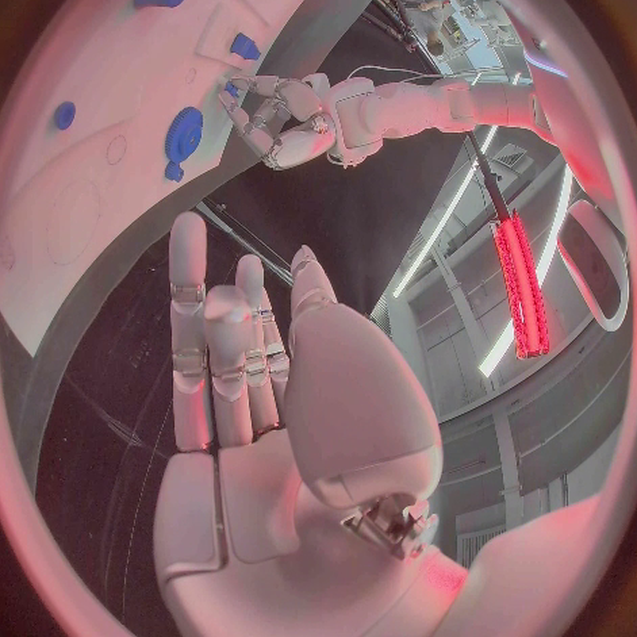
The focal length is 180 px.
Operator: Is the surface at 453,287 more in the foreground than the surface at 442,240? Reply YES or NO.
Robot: YES
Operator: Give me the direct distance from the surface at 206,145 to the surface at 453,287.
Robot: They're about 2.64 m apart.
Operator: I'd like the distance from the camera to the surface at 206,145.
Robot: Roughly 0.20 m.
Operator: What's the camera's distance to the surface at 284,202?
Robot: Roughly 0.80 m.
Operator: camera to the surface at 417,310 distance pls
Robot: That's 2.93 m.
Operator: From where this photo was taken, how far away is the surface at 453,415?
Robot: The camera is 1.48 m from the surface at 453,415.
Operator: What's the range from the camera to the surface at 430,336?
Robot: 2.61 m.
